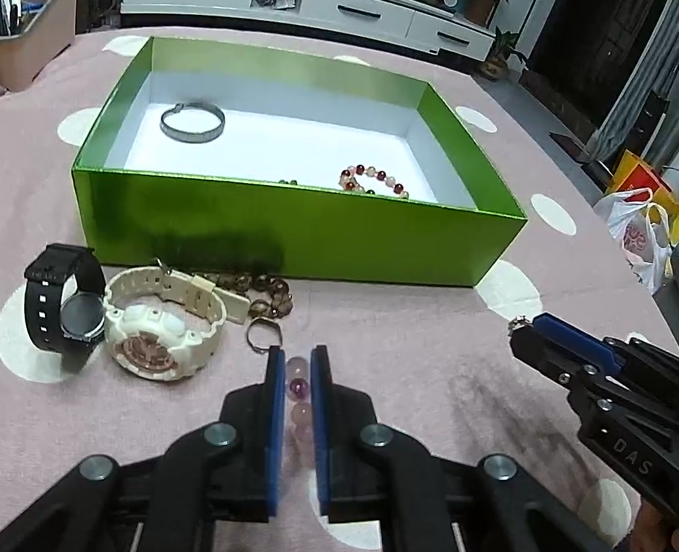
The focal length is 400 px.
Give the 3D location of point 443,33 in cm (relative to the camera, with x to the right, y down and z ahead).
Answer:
(61.7, -133.0, 188.9)

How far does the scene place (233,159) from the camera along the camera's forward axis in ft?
1.02

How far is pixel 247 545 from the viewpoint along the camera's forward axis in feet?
0.49

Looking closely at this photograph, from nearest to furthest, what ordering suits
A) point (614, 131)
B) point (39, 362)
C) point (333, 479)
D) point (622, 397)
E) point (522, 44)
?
point (333, 479) < point (622, 397) < point (39, 362) < point (614, 131) < point (522, 44)

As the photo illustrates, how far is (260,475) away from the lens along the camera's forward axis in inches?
2.86

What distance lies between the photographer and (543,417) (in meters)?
0.24

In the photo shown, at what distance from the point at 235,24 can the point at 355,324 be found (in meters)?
1.88

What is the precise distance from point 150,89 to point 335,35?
1811 mm

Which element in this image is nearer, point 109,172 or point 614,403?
point 614,403

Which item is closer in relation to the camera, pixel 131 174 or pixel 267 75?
pixel 131 174

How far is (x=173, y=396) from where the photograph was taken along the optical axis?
183mm

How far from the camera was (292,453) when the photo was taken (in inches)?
7.30

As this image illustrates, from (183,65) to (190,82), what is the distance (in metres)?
0.02

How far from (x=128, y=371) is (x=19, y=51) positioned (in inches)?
14.27

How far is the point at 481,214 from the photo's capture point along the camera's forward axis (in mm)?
235

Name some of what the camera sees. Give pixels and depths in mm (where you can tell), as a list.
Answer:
- ring (263,334)
- pen holder (17,43): 254 mm
- red bead bracelet (374,181)
- pink bead bracelet (299,393)
- grey bangle (191,122)
- green box (296,240): 225 mm

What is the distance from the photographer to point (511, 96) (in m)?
2.29

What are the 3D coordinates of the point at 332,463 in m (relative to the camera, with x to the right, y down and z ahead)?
(-0.001, 0.038, 0.075)
